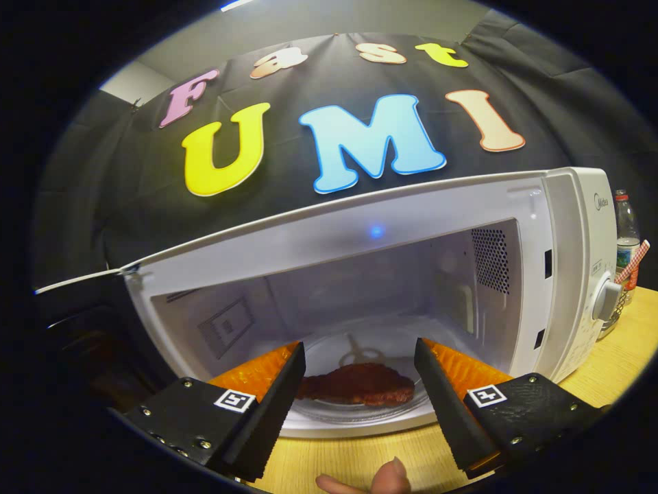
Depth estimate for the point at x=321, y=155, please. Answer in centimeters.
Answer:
51.0 centimeters
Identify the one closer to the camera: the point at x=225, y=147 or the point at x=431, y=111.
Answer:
the point at x=431, y=111
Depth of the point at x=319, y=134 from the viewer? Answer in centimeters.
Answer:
51.2 centimeters
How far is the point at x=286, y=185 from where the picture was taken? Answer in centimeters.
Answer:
52.0 centimeters
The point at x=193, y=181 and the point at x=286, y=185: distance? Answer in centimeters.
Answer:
30.0 centimeters
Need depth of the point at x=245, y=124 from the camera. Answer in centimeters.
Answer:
53.8 centimeters
